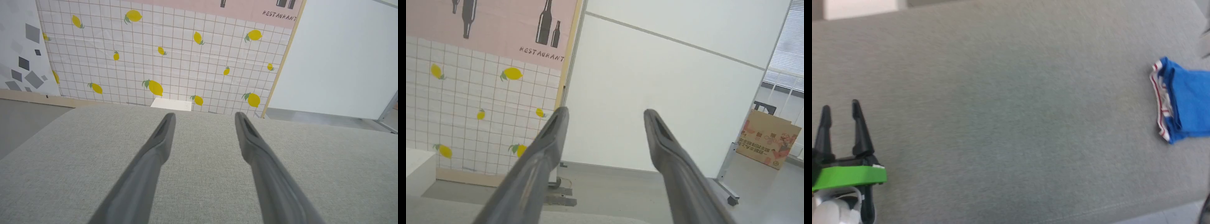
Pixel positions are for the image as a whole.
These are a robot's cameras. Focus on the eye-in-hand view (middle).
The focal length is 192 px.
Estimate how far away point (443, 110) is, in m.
0.772
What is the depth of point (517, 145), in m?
0.855
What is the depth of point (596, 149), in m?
1.115
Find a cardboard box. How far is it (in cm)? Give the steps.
Position in the image: (768, 139)
Edge pixels: (758, 161), (777, 117)
Span in pixels = sqrt((777 - 758)^2 + (161 - 117)^2) = 48 px
Physical span ≈ 48.3 cm
Depth = focal length * physical span / span in pixels = 192 * 48.3 / 48 = 193.2 cm
